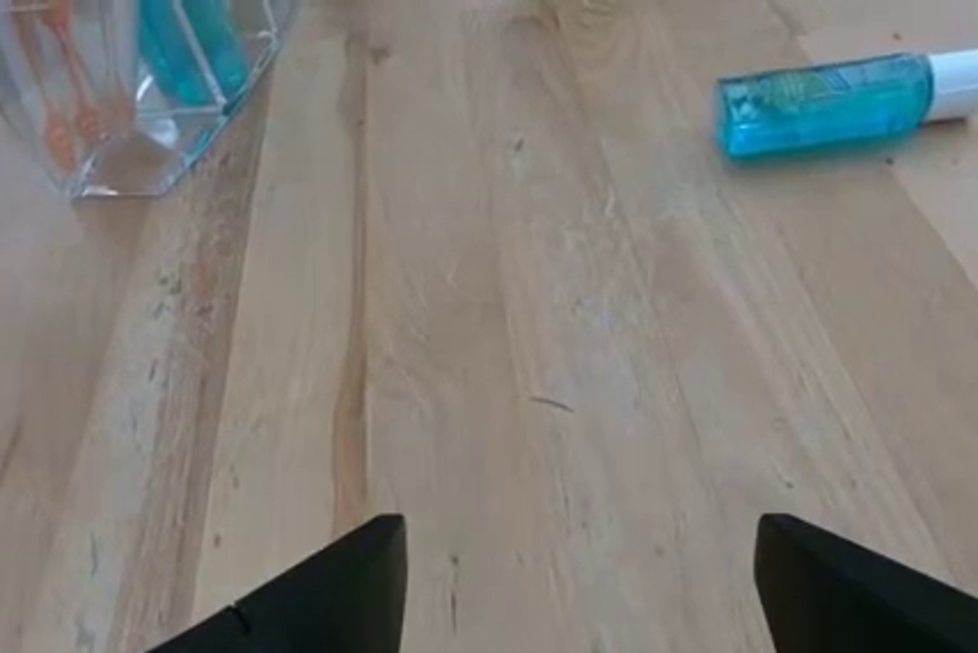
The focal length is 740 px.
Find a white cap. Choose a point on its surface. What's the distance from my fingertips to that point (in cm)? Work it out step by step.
Where the fingertips would meet: at (581, 540), depth ≈ 10.9 cm
White cap: at (960, 85), depth ≈ 25.5 cm
Forward = object depth - fingertip depth = 25.5 - 10.9 = 14.6 cm
Right of the fingertips ≈ 14.7 cm
Down from the fingertips ≈ -13.4 cm
Straight-line distance = √(forward² + right² + down²) = √(14.6² + 14.7² + (-13.4)²) = 24.7 cm
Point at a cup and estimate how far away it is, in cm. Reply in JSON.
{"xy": [115, 104], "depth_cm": 30.4}
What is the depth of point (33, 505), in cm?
22.4
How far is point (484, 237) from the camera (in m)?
0.27
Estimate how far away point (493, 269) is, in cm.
25.7
